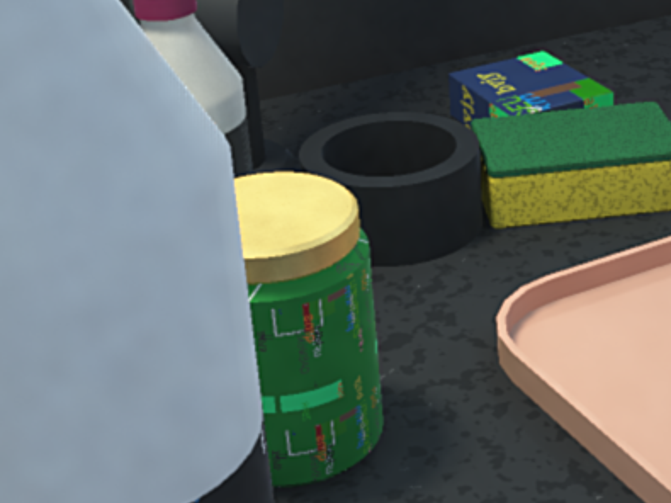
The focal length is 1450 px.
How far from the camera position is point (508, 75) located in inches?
36.79

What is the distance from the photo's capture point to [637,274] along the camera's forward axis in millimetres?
750

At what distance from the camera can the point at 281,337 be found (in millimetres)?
581

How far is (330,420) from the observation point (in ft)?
1.99

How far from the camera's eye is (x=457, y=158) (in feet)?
2.58

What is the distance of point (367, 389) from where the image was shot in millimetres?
618

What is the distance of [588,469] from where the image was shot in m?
0.62
